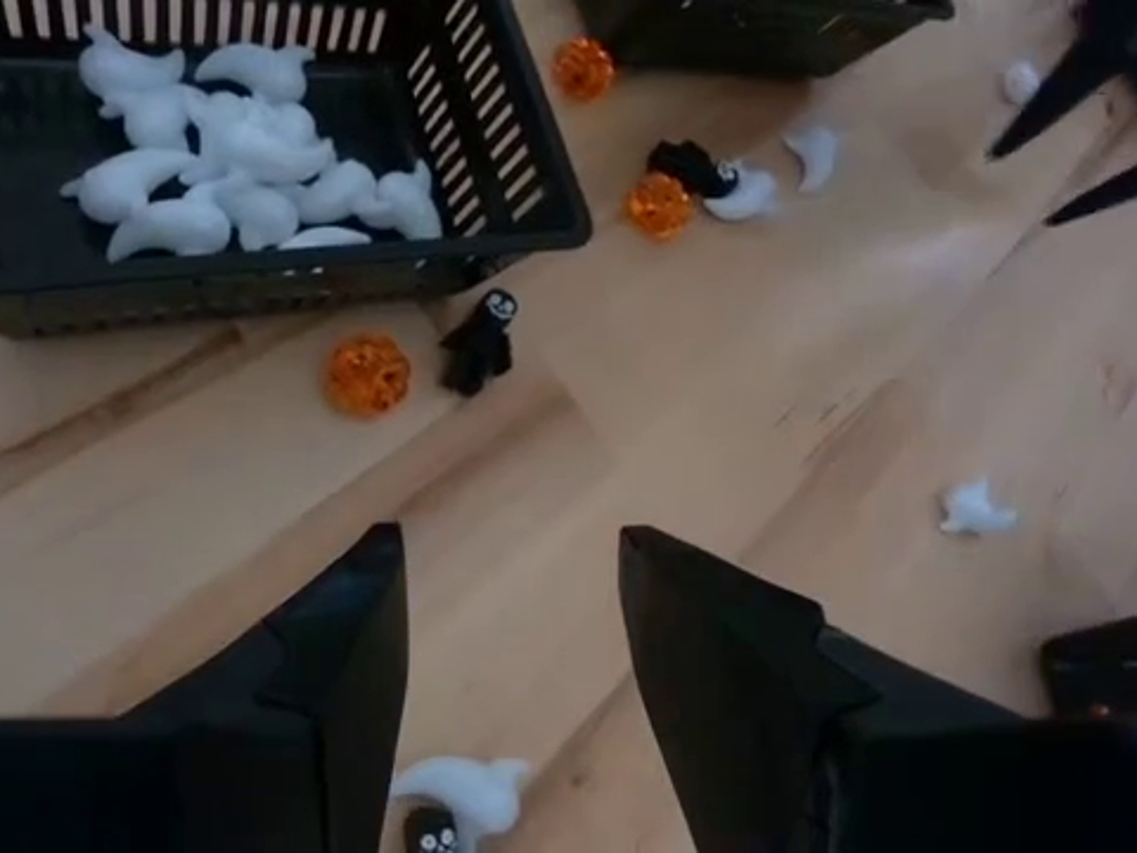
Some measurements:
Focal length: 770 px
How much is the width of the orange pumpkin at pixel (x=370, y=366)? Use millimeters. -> ~23 mm
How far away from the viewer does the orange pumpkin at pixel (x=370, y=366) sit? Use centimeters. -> ~21.5 cm
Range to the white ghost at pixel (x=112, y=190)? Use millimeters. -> ~197 mm
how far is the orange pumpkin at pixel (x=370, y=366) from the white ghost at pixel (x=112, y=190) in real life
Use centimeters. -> ~8.0 cm
